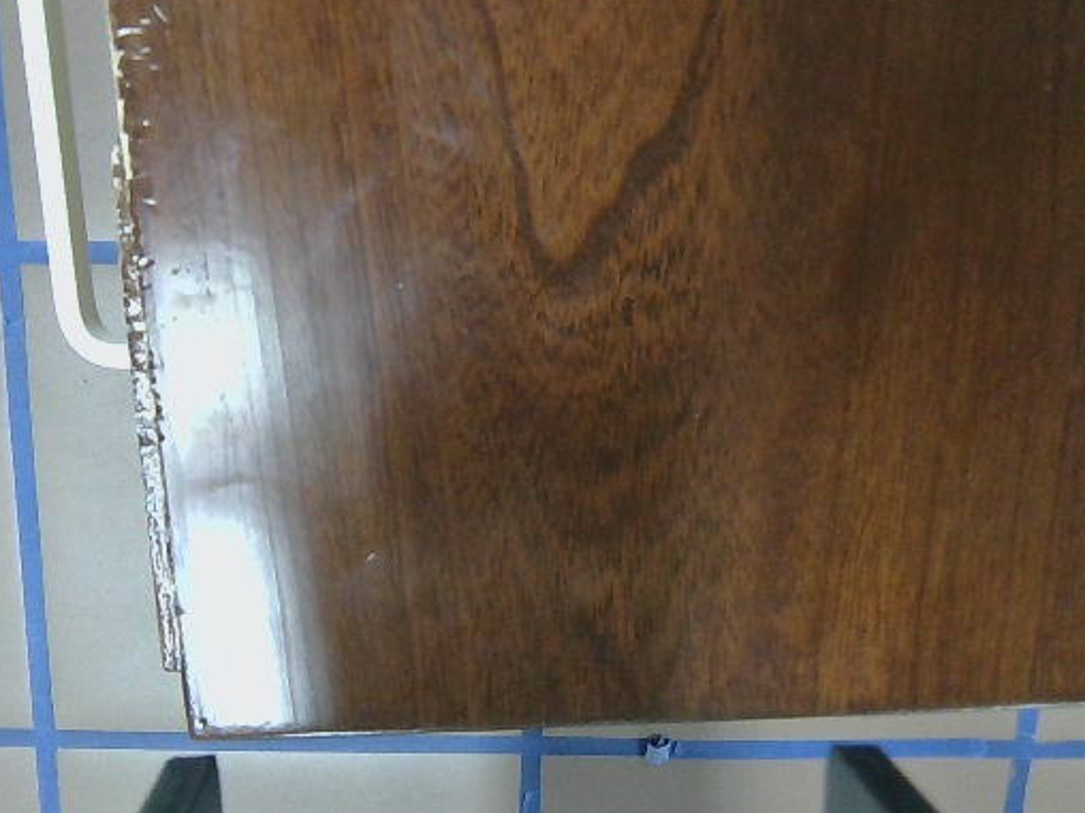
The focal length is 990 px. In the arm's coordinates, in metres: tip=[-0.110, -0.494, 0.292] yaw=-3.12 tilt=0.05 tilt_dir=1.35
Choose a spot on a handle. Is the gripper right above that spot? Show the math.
Handle: at (80, 306)
Going straight down, the gripper lands at: (495, 591)
Offset right in the picture ≈ -0.118 m
Offset up in the picture ≈ 0.072 m
Picture right, in the arm's axes = (cos(yaw), sin(yaw)) = (cos(-3.12), sin(-3.12)) = (-1.000, -0.022)
Picture up, in the arm's axes = (-sin(yaw), cos(yaw)) = (0.022, -1.000)
Move = offset right × picture right + offset up × picture up = -0.118 × (-1.000, -0.022) + 0.072 × (0.022, -1.000) = (0.120, -0.069) m
Goal = tip + move = (-0.110, -0.494) + (0.120, -0.069) = (0.010, -0.563) m
Length of the move = √(0.120² + (-0.069)²) = 0.138 m
Lined up (within 0.02 m)? 0.138 ≥ 0.02, so no
